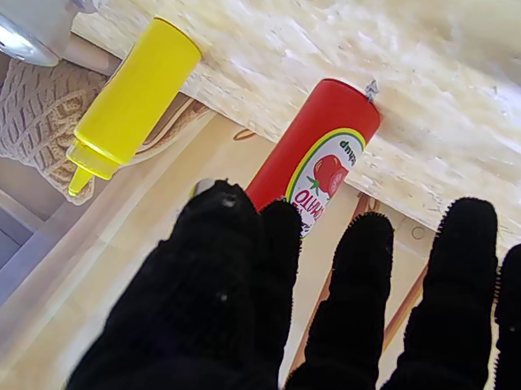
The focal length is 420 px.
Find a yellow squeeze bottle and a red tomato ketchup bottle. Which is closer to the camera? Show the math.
Yellow squeeze bottle: pixel (135, 98), depth ≈ 32.6 cm
Red tomato ketchup bottle: pixel (302, 174), depth ≈ 23.7 cm
Comparison: 23.7 < 32.6
Answer: red tomato ketchup bottle
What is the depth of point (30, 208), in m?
0.537
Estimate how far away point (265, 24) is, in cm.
23.2
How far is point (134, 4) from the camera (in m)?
0.333
